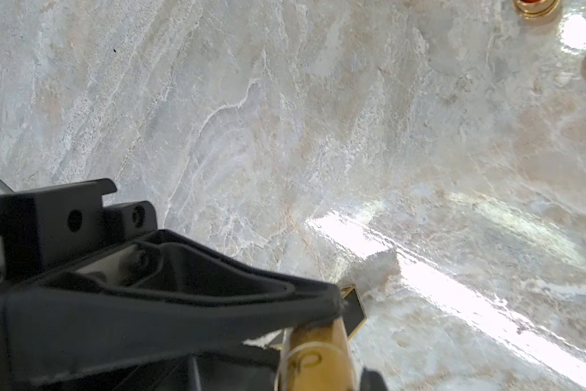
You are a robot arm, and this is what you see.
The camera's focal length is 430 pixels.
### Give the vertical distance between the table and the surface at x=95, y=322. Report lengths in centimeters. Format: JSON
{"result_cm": 18.8}

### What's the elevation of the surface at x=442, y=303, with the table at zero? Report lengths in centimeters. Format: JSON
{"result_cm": 0.0}

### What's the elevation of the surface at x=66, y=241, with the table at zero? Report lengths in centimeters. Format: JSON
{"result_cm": 17.1}

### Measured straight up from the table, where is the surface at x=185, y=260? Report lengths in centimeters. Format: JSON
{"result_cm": 14.3}

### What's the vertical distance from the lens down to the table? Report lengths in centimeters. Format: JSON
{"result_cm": 24.5}

